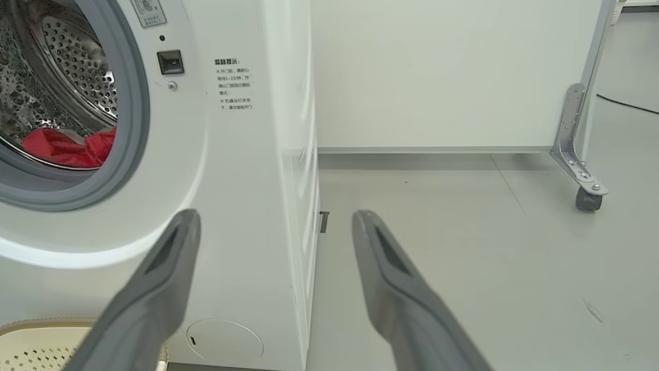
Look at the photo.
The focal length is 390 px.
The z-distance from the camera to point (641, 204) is 37.9 inches.
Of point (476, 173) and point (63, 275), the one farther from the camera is point (476, 173).
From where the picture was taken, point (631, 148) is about 46.9 inches away.
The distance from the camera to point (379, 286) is 3.7 inches.
